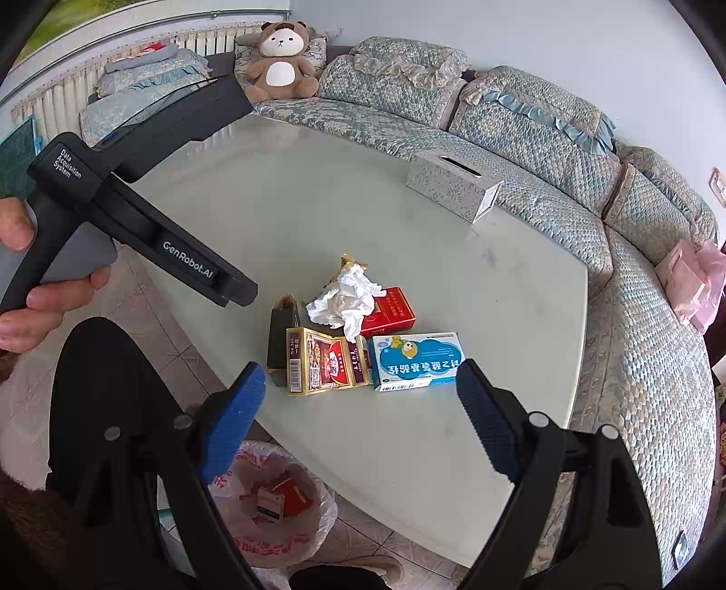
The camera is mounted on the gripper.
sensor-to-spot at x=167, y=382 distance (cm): 67.3
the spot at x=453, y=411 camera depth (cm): 28.9
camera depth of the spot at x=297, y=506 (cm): 49.0
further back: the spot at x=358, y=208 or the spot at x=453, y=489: spot at x=358, y=208
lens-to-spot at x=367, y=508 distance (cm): 21.4
